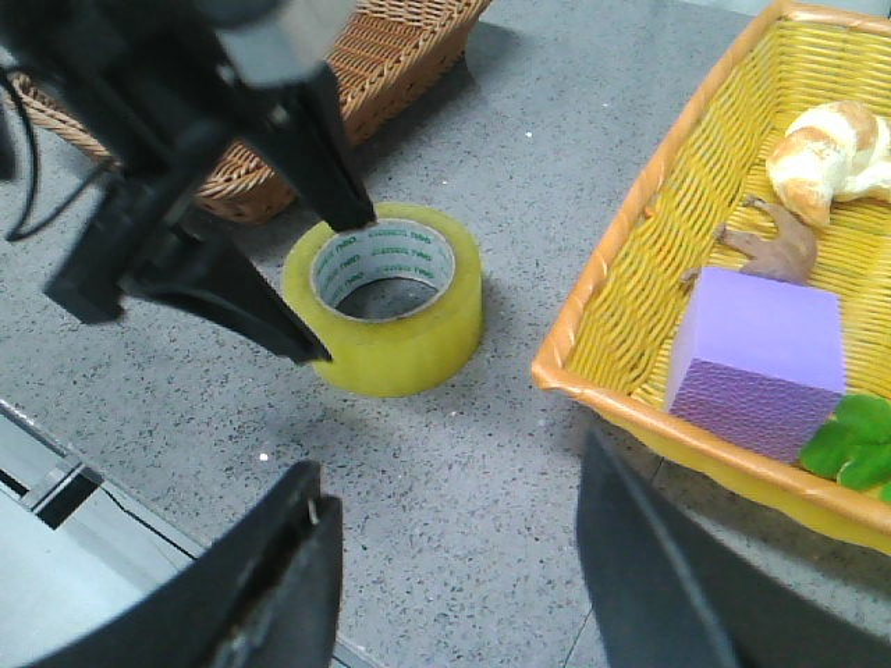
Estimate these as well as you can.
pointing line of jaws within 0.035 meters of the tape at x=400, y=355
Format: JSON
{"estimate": false}
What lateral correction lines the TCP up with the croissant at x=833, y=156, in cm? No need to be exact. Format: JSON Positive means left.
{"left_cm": -23}
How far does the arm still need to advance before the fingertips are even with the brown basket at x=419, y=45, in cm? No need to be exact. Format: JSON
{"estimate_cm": 44}
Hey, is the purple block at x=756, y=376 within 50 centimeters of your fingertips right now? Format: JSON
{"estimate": true}
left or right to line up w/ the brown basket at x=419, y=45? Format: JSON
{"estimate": "left"}
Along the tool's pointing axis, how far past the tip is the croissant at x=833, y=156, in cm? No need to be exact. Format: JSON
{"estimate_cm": 32}
